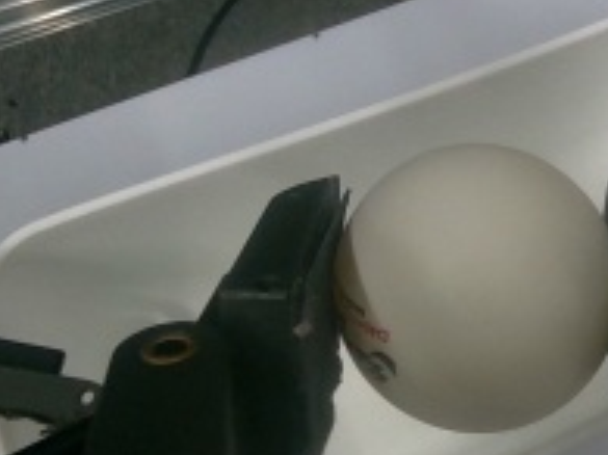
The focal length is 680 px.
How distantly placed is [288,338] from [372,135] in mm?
120

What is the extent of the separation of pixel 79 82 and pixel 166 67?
0.135m

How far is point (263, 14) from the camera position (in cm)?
111.4

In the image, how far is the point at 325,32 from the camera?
11.81 inches

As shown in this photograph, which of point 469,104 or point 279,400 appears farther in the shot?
point 469,104

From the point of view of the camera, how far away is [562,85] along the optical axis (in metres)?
0.204

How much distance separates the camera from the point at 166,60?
43.65 inches

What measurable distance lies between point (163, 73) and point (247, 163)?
0.971 m

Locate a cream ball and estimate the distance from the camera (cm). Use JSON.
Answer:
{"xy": [478, 285], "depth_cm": 8.0}

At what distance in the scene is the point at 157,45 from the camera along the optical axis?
111.8cm

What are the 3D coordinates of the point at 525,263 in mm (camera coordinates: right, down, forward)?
(27, 4, 80)

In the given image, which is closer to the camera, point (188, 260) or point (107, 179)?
point (188, 260)

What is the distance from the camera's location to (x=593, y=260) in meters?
0.084

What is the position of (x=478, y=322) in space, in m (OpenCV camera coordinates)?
(0.021, 0.011, 0.080)

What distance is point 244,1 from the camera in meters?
1.125

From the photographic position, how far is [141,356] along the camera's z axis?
7.2cm
